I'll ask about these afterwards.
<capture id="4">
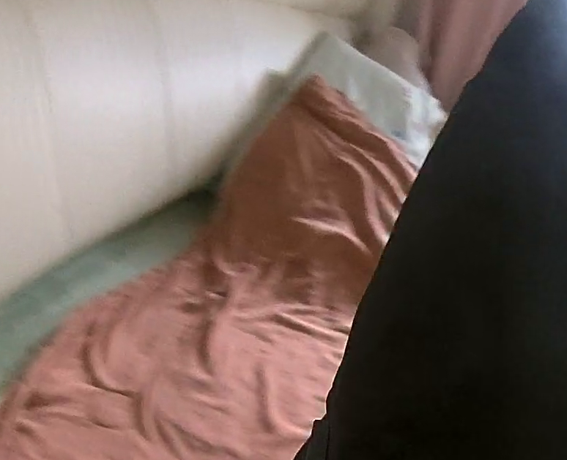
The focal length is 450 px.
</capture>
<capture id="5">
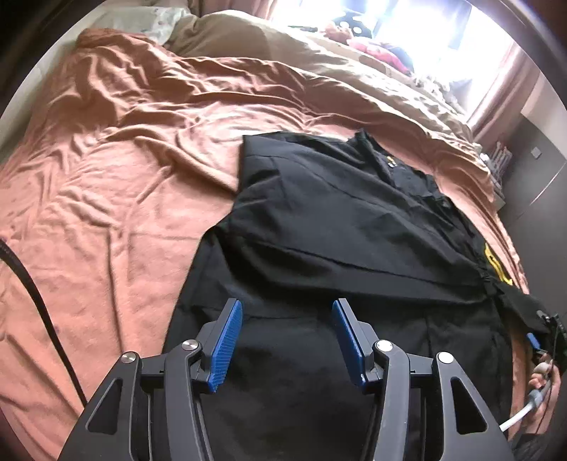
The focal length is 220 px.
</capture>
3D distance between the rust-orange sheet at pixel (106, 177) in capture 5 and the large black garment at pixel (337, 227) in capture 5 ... 32.1 cm.
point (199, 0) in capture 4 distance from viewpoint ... 70.8 cm.
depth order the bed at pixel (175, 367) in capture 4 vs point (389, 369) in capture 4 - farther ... The bed at pixel (175, 367) in capture 4.
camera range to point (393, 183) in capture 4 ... 86.6 cm.
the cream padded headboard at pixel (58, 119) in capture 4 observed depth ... 49.0 cm.
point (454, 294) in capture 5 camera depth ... 23.5 cm.
